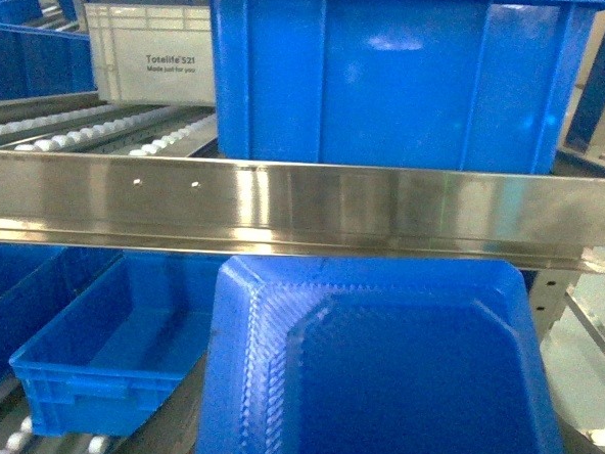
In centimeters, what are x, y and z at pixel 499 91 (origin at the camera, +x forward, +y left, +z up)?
(36.1, -17.4, 12.0)

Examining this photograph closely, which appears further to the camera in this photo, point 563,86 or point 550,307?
point 550,307

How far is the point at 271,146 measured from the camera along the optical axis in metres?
0.394

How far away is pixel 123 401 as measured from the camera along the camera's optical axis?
69.7 cm

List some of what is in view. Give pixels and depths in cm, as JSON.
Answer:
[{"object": "pale grey crate", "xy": [150, 53], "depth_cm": 99.2}]

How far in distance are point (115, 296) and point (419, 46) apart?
0.914 metres

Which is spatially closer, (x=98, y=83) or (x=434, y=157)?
(x=434, y=157)

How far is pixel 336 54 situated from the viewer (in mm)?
357

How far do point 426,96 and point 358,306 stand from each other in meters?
0.335

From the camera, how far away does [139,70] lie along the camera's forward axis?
3.305 feet

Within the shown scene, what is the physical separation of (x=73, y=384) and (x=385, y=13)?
70.7 centimetres

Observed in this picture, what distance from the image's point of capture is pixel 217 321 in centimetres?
7.9

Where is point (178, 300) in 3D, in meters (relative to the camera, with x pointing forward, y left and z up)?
(1.086, 0.325, -0.192)

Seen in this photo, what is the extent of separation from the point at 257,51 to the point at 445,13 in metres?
0.160

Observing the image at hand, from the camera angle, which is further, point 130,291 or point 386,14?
point 130,291

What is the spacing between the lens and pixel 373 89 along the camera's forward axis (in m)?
0.366

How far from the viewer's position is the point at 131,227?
422 millimetres

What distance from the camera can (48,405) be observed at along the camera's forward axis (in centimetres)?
71.4
